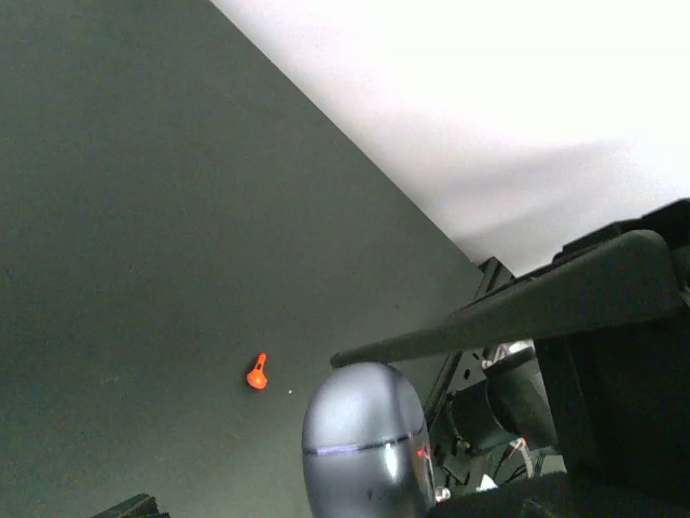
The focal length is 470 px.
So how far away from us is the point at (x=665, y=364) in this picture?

11.1 cm

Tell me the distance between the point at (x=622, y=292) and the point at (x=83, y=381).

33.5 cm

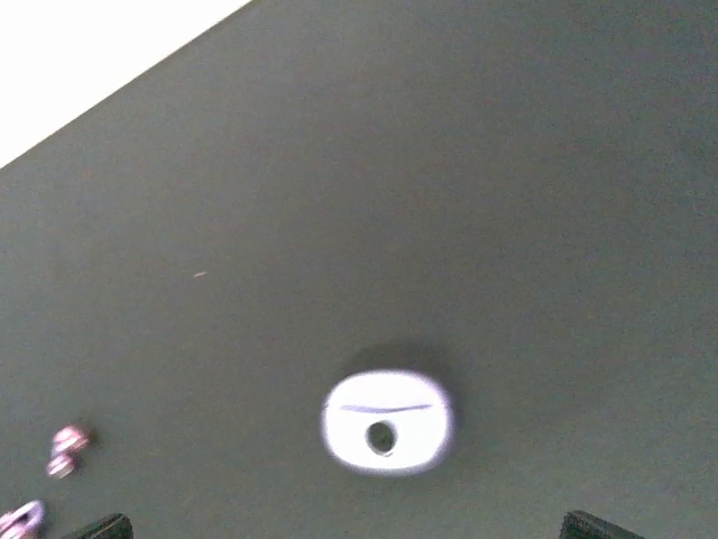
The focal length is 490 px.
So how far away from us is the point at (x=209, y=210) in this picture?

33.6 cm

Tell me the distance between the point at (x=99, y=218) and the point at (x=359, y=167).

20.9 cm

